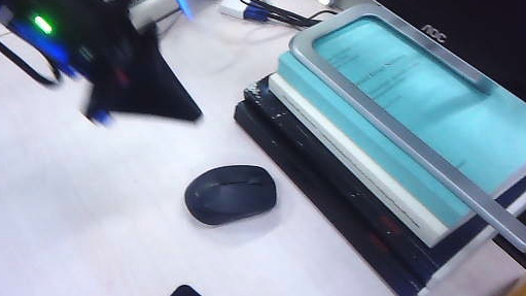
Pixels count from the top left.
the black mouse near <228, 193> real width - 5.8 cm
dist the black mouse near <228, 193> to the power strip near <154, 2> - 33.3 cm
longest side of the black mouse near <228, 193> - 9.3 cm
